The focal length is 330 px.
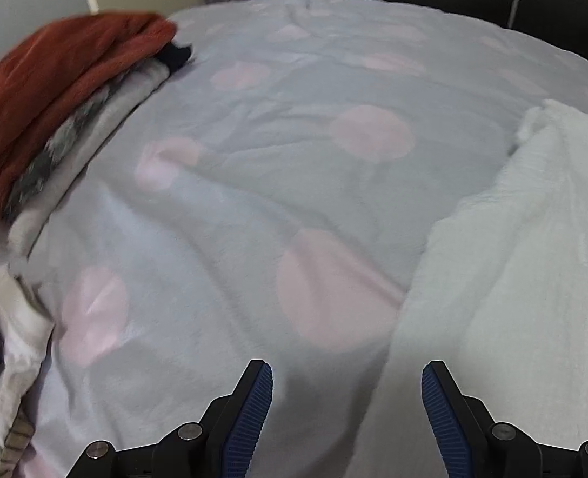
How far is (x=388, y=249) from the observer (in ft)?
0.65

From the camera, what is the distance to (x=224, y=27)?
1.678 feet

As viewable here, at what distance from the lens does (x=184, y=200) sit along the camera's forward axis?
0.791 ft

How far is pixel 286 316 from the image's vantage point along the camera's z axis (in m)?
0.18

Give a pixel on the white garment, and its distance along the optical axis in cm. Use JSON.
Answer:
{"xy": [562, 304], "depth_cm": 16.1}

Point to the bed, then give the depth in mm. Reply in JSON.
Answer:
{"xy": [249, 184], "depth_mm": 242}

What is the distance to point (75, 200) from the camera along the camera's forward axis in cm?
27.0

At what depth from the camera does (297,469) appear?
0.429 ft

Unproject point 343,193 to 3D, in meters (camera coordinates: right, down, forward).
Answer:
(0.034, -0.031, 0.227)

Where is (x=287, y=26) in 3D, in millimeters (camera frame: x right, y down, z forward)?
(-24, -347, 467)

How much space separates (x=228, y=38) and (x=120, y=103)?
237 millimetres

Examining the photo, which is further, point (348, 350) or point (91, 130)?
point (91, 130)

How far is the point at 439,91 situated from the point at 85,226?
1.201ft

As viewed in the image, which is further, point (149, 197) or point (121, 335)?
point (149, 197)

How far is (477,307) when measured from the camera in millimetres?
166

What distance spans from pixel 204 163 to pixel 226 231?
0.257ft

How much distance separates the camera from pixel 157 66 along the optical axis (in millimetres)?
363

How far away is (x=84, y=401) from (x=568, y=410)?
0.29m
